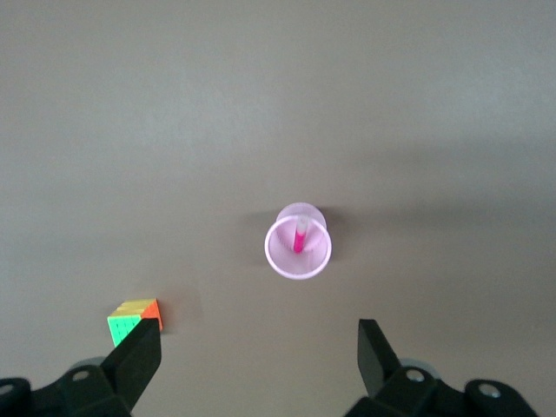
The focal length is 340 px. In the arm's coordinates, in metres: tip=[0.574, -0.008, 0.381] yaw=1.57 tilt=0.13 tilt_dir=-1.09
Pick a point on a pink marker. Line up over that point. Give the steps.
Pink marker: pixel (299, 236)
Going straight down, the gripper lands at: (298, 226)
Error right in the picture ≈ -0.001 m
Error up in the picture ≈ -0.019 m
Picture right, in the arm's axes = (cos(yaw), sin(yaw)) = (cos(1.57), sin(1.57)) = (0.001, 1.000)
Picture up, in the arm's axes = (-sin(yaw), cos(yaw)) = (-1.000, 0.001)
Move = error right · picture right + error up · picture up = -0.001 · (0.001, 1.000) + (-0.019) · (-1.000, 0.001) = (0.019, -0.001) m
Target = tip + move = (0.574, -0.008) + (0.019, -0.001) = (0.593, -0.009) m
Length of the move = √(0.019² + (-0.001)²) = 0.019 m
Lined up to begin with (within 0.02 m)? 0.019 < 0.02, so yes
